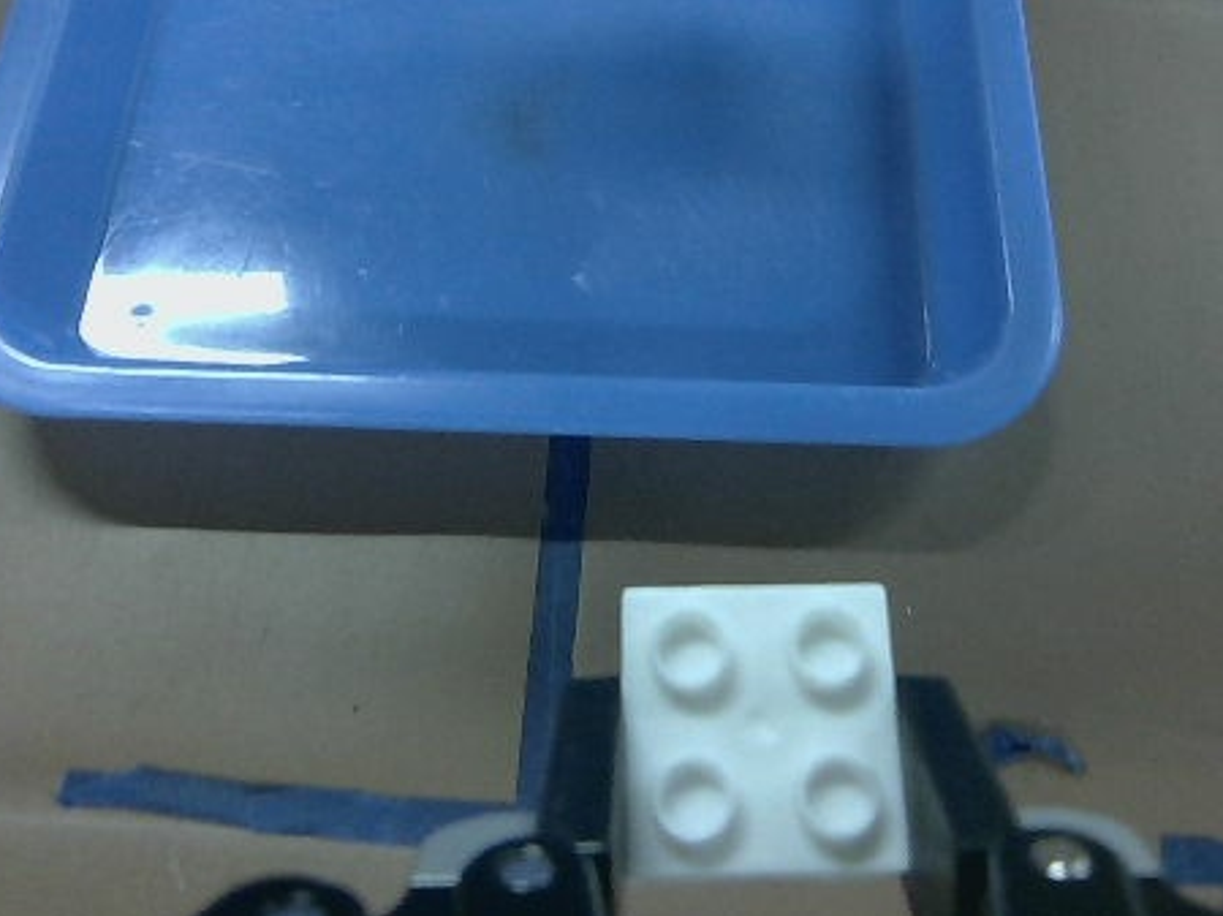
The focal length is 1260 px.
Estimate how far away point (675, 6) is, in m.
0.374
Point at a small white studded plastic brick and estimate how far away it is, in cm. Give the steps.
Location: (756, 689)
Opposite edges: (759, 588), (765, 874)
Size in the image = √((765 - 759)² + (874 - 588)²) = 286 px
Actual size ≈ 3.1 cm
Depth = focal length × actual size / size in the image = 1260 × 3.1 / 286 = 13.7 cm
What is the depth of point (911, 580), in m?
0.298
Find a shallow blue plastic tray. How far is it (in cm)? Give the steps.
Location: (648, 150)
Opposite edges: (1, 46), (1023, 46)
Size in the image = 1023 - 1 = 1022 px
Actual size ≈ 26.3 cm
Depth = focal length × actual size / size in the image = 1260 × 26.3 / 1022 = 32.4 cm
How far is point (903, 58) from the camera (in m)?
0.367
